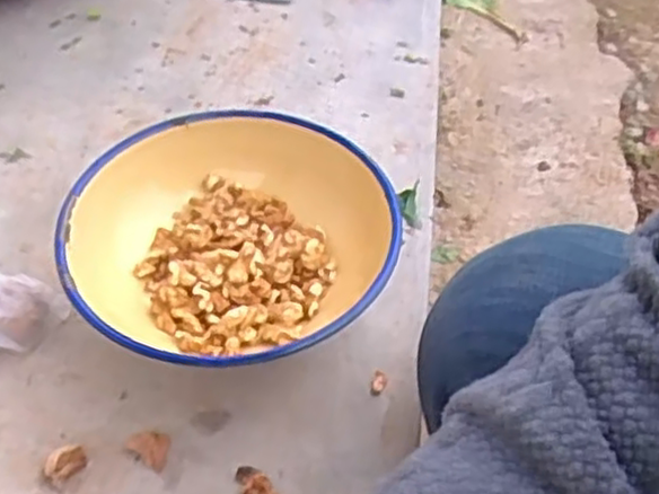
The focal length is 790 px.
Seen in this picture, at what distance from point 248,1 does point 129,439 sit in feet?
1.54

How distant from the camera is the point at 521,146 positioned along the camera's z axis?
1.09m

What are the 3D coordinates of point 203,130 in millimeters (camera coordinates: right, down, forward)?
(-82, -76, 520)

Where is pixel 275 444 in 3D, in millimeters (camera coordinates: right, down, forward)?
(-31, 113, 454)

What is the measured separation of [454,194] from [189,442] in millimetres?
625

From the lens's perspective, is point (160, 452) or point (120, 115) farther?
point (120, 115)

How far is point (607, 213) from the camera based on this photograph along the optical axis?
3.314ft

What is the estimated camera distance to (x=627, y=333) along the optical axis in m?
0.27

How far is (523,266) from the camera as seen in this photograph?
369mm

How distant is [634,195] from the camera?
3.408 ft

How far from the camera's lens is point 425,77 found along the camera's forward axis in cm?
69.5

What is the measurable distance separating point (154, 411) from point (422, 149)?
0.982ft

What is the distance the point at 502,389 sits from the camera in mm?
276

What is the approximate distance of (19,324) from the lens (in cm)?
47.4

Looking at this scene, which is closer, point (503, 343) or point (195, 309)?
point (503, 343)

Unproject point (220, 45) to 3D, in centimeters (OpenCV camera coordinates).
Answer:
(-9.8, -18.1, 71.8)

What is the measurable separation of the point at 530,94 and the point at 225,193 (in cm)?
75.9

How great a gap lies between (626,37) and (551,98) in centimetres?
29.3

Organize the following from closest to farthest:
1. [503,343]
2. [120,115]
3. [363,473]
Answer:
[503,343]
[363,473]
[120,115]

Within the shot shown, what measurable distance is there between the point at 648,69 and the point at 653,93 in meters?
0.06

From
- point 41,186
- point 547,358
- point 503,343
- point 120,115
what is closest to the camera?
point 547,358

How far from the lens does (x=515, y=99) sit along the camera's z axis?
1162 mm

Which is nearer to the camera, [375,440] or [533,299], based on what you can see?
[533,299]
